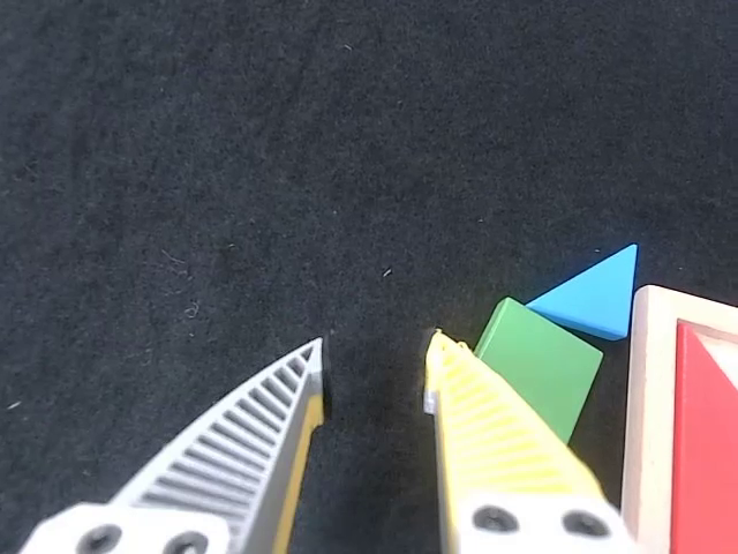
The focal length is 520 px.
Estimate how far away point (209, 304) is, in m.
0.163
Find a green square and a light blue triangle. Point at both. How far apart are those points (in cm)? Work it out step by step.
Green square: at (543, 364), depth ~ 15.9 cm
Light blue triangle: at (589, 299), depth ~ 17.2 cm
Offset in the image plane ~ 2.7 cm
Depth offset = 17.2 - 15.9 = 1.3 cm
Total distance = sqrt(offset in the image plane**2 + depth offset**2) = sqrt(2.7**2 + 1.3**2) = 3.0 cm
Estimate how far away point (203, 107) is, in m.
0.185
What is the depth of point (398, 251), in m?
0.176
